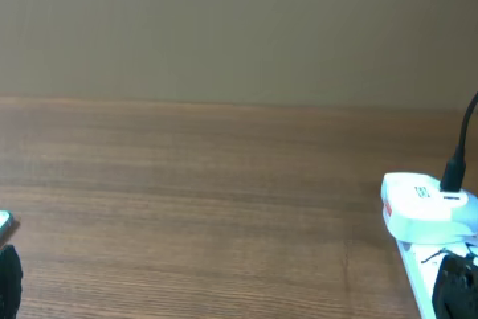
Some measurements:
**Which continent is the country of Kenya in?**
Kenya is in Africa.

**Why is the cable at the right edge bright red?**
It isn't red; it's black.

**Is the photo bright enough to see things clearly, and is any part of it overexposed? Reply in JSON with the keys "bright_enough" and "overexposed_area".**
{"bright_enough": true, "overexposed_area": "parts of the white object on the right"}

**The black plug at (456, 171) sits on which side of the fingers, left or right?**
Right.

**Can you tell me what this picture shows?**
A mostly empty brown wood-grain table against a plain greyish wall, with a white device with a black cable plugged into it on the right, a small pale object at the left edge, and dark gripper tips in the lower corners.

